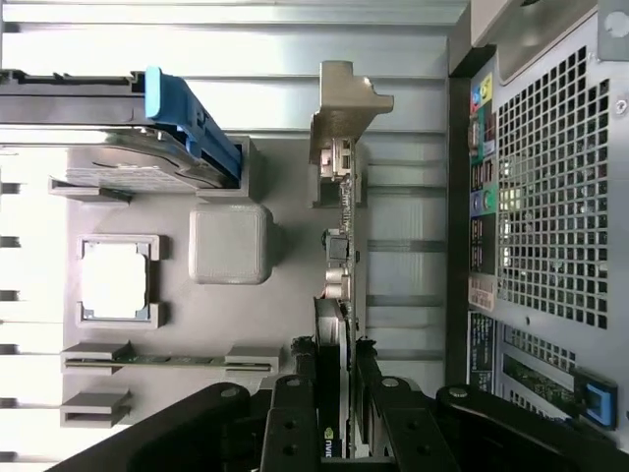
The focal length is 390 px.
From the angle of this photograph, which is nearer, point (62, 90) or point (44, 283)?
point (62, 90)

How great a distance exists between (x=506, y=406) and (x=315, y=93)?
0.245 m

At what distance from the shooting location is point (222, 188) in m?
0.237

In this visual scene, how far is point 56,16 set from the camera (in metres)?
0.292

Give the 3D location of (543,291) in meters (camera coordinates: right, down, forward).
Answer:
(0.108, 0.024, 0.179)

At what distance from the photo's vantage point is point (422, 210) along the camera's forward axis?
280 mm

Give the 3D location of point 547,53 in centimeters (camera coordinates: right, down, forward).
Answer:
(10.9, -8.7, 17.8)

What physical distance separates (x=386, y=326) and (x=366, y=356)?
0.492 feet

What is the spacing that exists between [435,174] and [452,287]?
0.082m

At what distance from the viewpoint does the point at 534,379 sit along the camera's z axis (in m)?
0.189

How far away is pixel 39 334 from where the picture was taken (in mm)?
290

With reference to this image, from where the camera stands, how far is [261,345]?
275 millimetres

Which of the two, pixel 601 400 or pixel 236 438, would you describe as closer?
pixel 236 438

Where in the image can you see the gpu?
(342, 231)

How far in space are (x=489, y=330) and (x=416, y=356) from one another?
54 mm

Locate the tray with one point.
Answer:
(245,324)

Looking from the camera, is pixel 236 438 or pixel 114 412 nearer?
pixel 236 438

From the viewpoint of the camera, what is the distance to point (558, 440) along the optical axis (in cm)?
8.0

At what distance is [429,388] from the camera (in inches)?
10.98
